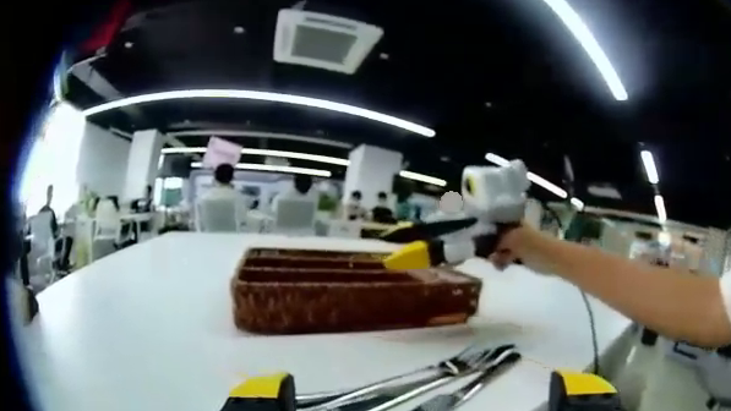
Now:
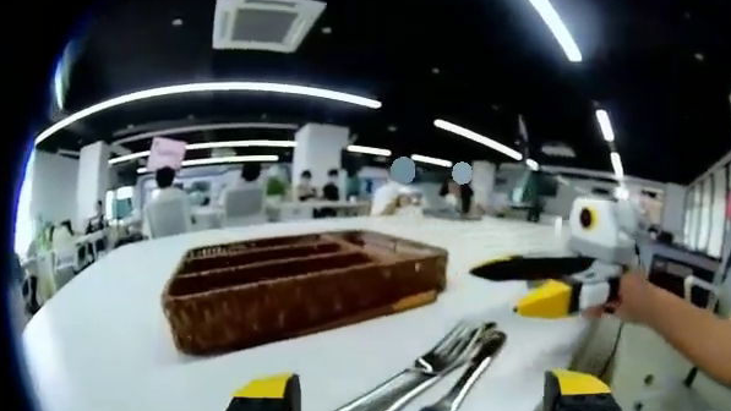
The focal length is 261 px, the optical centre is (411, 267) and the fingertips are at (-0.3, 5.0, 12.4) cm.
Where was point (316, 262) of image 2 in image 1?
[368, 275]
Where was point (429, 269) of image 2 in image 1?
[463, 295]
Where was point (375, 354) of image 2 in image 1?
[407, 354]
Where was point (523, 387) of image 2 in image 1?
[528, 393]
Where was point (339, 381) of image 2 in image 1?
[374, 368]
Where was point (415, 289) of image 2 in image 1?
[449, 309]
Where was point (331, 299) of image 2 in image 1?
[377, 306]
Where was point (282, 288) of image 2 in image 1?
[339, 291]
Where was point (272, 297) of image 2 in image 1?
[329, 297]
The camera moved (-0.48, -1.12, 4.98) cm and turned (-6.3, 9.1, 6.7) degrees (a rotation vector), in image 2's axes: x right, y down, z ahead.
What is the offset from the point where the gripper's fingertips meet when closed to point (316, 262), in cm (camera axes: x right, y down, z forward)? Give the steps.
Same point in image 1: (368, 275)
Lens distortion: small
Corrected for the turn = (368, 275) rotated by (6.3, -9.1, -6.7) degrees = (323, 254)
Disparity in y = 254 - 262 = -8 px, too small to triangulate
Depth: about 31.5 cm
Right of the camera: about -12.0 cm
Down from the camera: about -0.6 cm
From the fingertips = (right, down, depth) - fingertips = (-12.0, -0.6, 31.5) - (-0.3, 5.0, 12.4) = (-11.7, -5.6, 19.1) cm
Between the fingers? no
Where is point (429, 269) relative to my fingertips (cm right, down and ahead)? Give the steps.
Same point in image 1: (463, 295)
Lens distortion: small
Corrected for the turn = (463, 295) rotated by (6.3, -9.1, -6.7) degrees = (422, 262)
Disparity in x = 422 - 429 = -7 px, too small to triangulate
Depth: about 33.1 cm
Right of the camera = (x - centre x) * depth / focal length = (429 - 411) * 33.1 / 261 = 2.3 cm
Down from the camera = (y - centre y) * depth / focal length = (269 - 267) * 33.1 / 261 = 0.3 cm
From the fingertips = (right, down, depth) - fingertips = (2.3, 0.3, 33.1) - (-0.3, 5.0, 12.4) = (2.6, -4.7, 20.7) cm
Between the fingers? no
